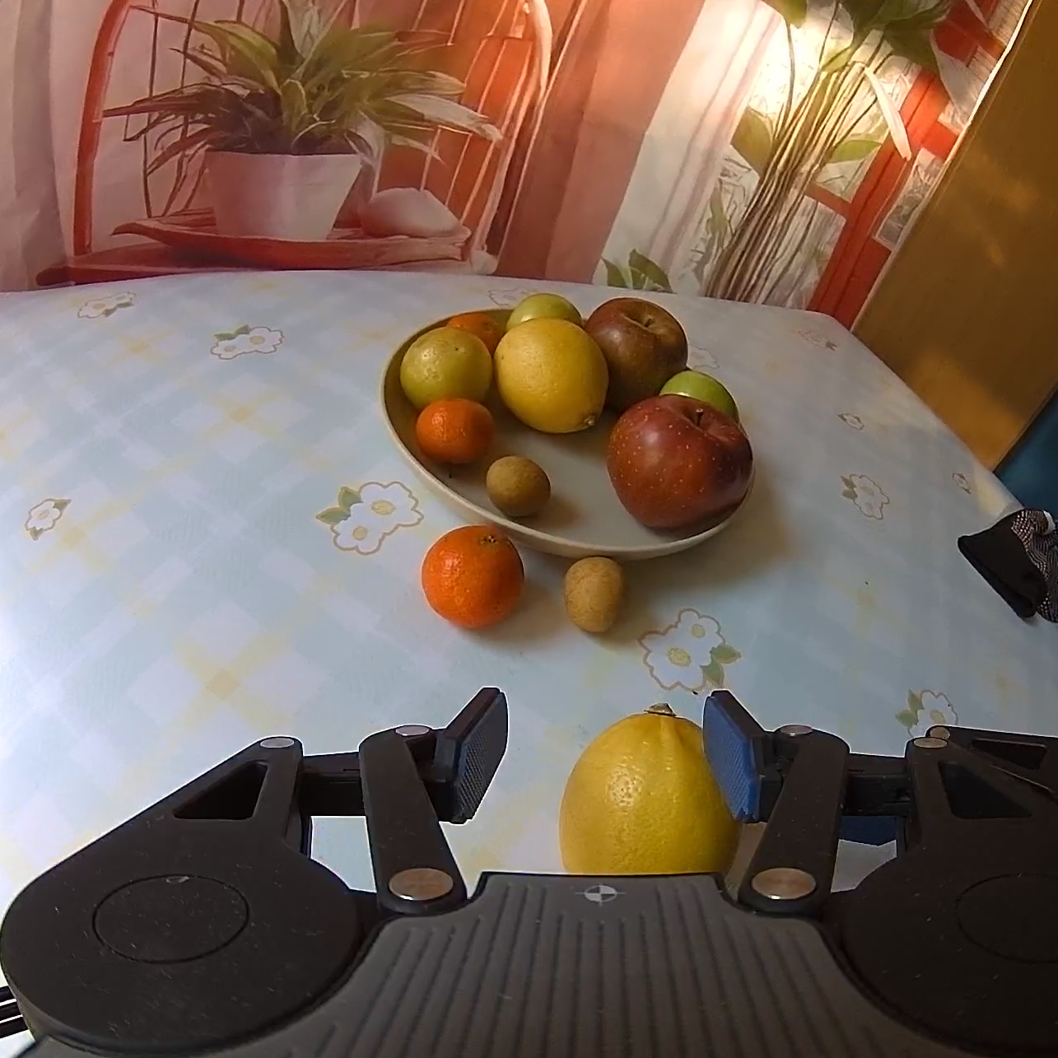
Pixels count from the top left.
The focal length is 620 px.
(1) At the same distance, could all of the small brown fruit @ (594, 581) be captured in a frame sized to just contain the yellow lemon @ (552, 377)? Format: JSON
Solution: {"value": "yes"}
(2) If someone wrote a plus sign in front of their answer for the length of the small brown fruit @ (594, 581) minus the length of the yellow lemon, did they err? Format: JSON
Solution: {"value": "yes"}
